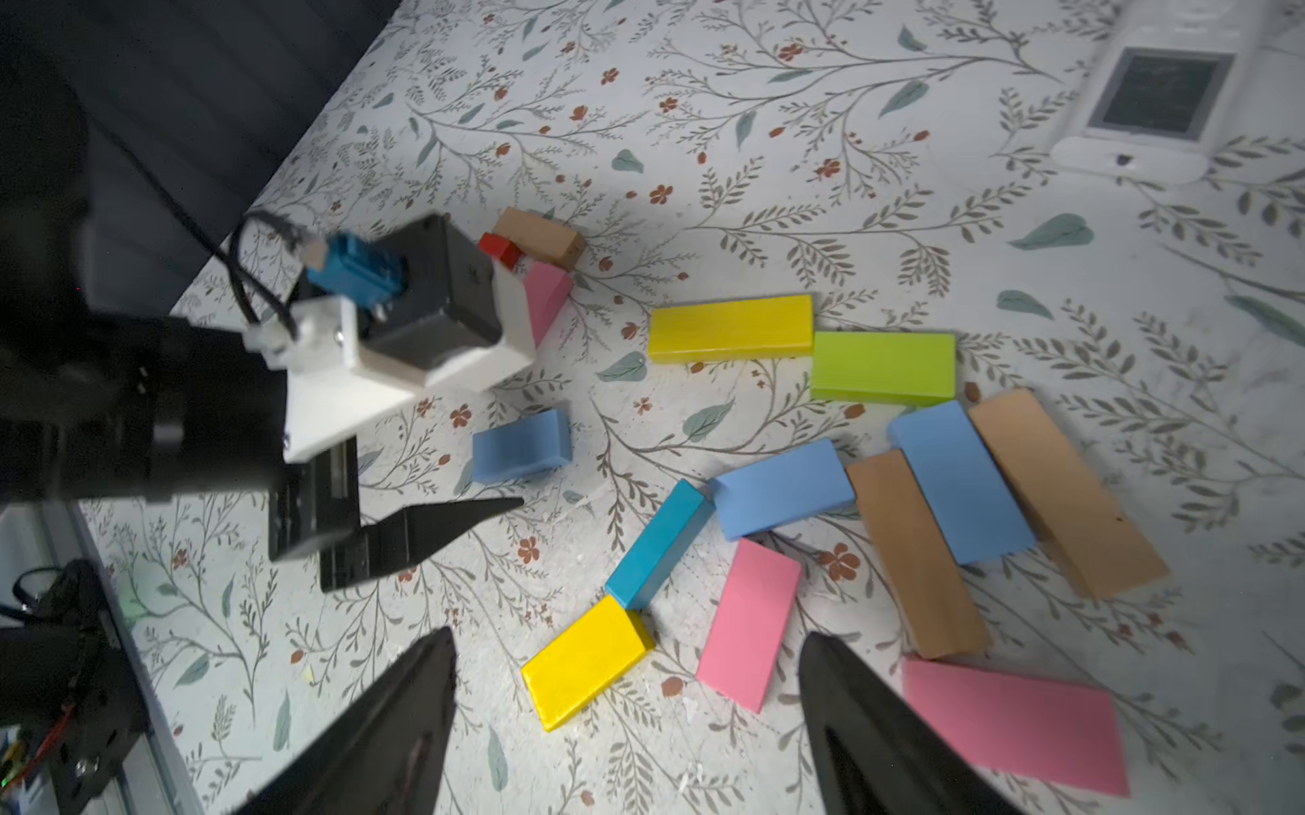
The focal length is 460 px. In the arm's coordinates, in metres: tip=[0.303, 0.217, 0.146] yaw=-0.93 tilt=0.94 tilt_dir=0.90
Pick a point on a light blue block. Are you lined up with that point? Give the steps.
Light blue block: pixel (958, 477)
Going straight down, the gripper lands at: (725, 643)
Error right in the image ≈ 0.102 m
Error up in the image ≈ 0.060 m
Image right, in the arm's axes = (cos(yaw), sin(yaw)) = (cos(-0.93), sin(-0.93)) = (0.598, -0.802)
Image up, in the arm's axes = (-sin(yaw), cos(yaw)) = (0.802, 0.598)
Move = error right · image right + error up · image up = 0.102 · (0.598, -0.802) + 0.060 · (0.802, 0.598) = (0.109, -0.046) m
Target = tip + move = (0.303, 0.217) + (0.109, -0.046) = (0.412, 0.171) m
Length of the move = √(0.109² + (-0.046)²) = 0.118 m
Lined up (within 0.02 m)? 0.118 ≥ 0.02, so no
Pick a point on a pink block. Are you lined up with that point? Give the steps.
Pink block: pixel (736, 666)
Going straight down, the gripper lands at: (725, 643)
Error right in the image ≈ 0.004 m
Error up in the image ≈ -0.008 m
Image right, in the arm's axes = (cos(yaw), sin(yaw)) = (cos(-0.93), sin(-0.93)) = (0.598, -0.802)
Image up, in the arm's axes = (-sin(yaw), cos(yaw)) = (0.802, 0.598)
Move = error right · image right + error up · image up = 0.004 · (0.598, -0.802) + (-0.008) · (0.802, 0.598) = (-0.004, -0.008) m
Target = tip + move = (0.303, 0.217) + (-0.004, -0.008) = (0.299, 0.209) m
Length of the move = √((-0.004)² + (-0.008)²) = 0.009 m
Lined up (within 0.02 m)? 0.009 < 0.02, so yes
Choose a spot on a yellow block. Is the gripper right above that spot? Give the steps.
Yellow block: pixel (605, 640)
Going straight down, the gripper lands at: (725, 643)
Error right in the image ≈ -0.056 m
Error up in the image ≈ 0.000 m
Image right, in the arm's axes = (cos(yaw), sin(yaw)) = (cos(-0.93), sin(-0.93)) = (0.598, -0.802)
Image up, in the arm's axes = (-sin(yaw), cos(yaw)) = (0.802, 0.598)
Move = error right · image right + error up · image up = -0.056 · (0.598, -0.802) + 0.000 · (0.802, 0.598) = (-0.033, 0.045) m
Target = tip + move = (0.303, 0.217) + (-0.033, 0.045) = (0.270, 0.262) m
Length of the move = √((-0.033)² + 0.045²) = 0.056 m
Lined up (within 0.02 m)? 0.056 ≥ 0.02, so no
